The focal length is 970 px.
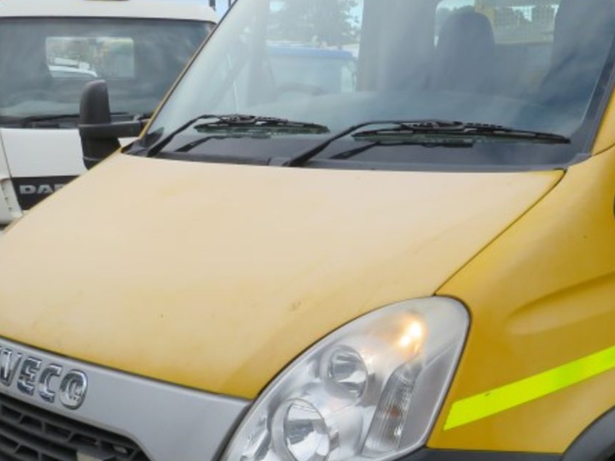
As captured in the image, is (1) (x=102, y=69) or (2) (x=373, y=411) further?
(1) (x=102, y=69)

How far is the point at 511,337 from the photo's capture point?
2.11m

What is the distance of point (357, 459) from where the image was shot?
1.95 m

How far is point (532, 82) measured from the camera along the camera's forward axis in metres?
2.67

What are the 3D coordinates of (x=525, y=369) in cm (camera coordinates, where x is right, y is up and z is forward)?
(49, -31, 213)

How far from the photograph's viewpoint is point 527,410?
6.97 ft

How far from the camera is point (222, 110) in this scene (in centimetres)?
343

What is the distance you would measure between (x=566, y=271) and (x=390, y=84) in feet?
3.26

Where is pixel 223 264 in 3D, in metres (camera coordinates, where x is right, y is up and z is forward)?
(-0.20, -0.08, 2.37)

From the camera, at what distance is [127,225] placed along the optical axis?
2796 mm

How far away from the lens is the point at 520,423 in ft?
6.91

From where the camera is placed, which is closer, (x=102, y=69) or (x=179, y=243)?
(x=179, y=243)

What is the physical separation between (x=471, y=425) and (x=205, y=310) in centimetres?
66

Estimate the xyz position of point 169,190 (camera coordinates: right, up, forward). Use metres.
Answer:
(-0.39, 0.12, 2.94)

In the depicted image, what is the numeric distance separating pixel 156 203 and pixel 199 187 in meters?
0.13

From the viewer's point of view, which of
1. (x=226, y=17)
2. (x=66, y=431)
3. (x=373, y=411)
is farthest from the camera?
(x=226, y=17)

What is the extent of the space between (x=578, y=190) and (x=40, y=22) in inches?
267

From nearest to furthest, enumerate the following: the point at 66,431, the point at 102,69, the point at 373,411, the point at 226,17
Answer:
the point at 373,411 → the point at 66,431 → the point at 226,17 → the point at 102,69

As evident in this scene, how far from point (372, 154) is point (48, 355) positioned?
3.27 feet

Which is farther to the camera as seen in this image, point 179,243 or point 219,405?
point 179,243

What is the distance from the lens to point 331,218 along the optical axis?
7.90 ft

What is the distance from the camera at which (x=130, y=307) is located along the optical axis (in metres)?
2.37

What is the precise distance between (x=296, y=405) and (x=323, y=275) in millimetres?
323
